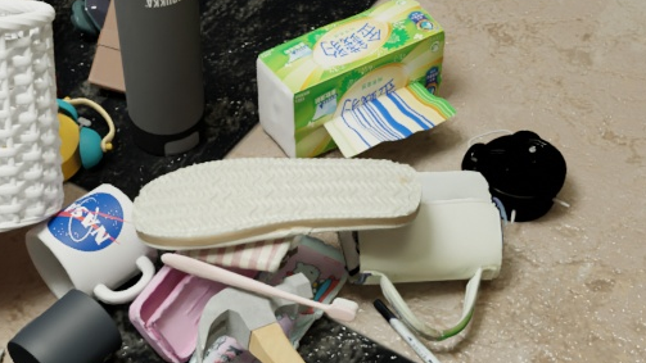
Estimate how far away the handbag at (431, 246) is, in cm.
110.7
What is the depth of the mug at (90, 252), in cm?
112.0
